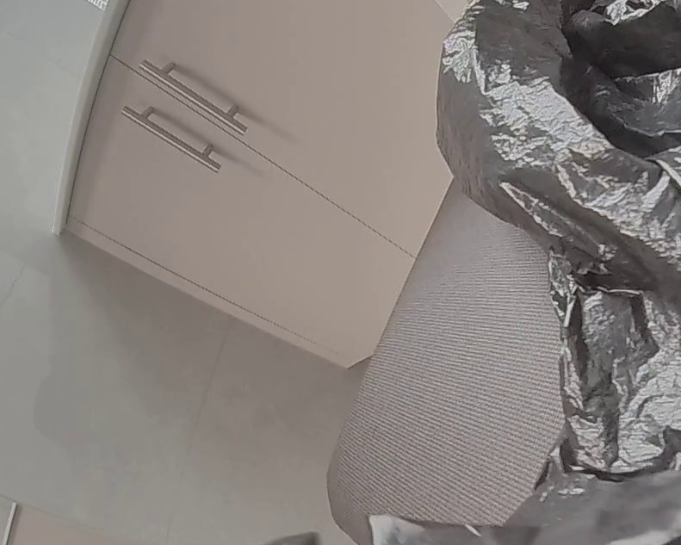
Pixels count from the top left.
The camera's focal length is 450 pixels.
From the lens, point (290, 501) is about 850mm away.
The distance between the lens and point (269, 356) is 967mm.
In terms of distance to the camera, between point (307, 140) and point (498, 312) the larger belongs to point (307, 140).
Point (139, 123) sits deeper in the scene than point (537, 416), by 443mm.
